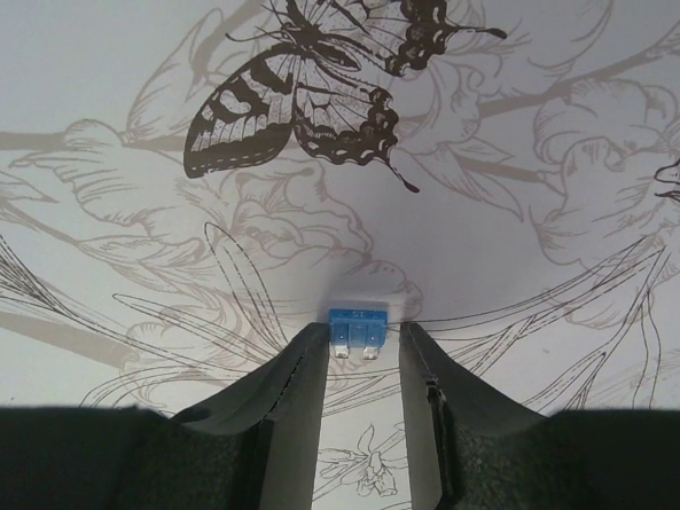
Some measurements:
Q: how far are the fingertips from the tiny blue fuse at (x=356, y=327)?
3 mm.
